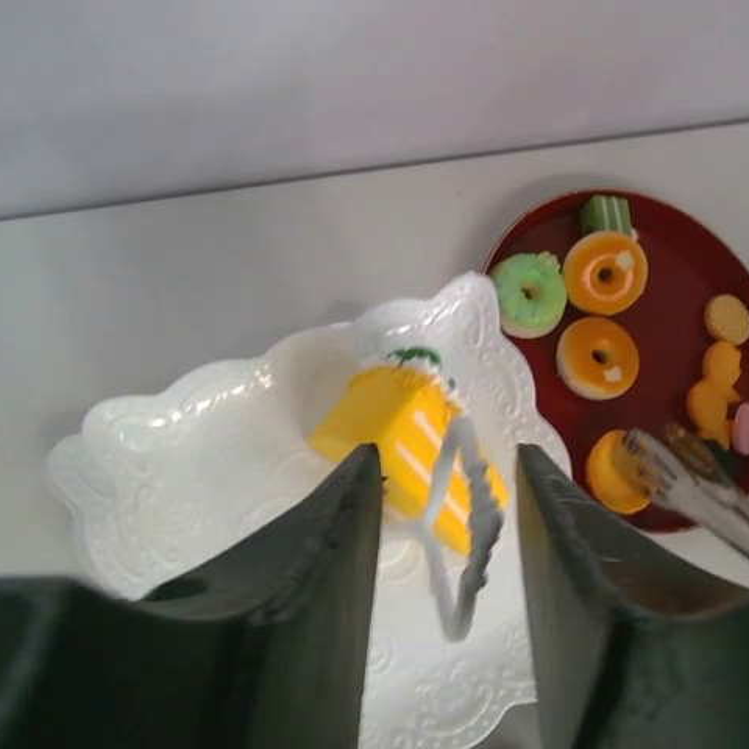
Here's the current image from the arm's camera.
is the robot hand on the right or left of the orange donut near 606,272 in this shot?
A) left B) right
A) left
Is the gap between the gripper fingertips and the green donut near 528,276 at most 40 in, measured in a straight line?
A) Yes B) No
A) Yes
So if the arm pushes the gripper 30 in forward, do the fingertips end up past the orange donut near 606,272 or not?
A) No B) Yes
B) Yes
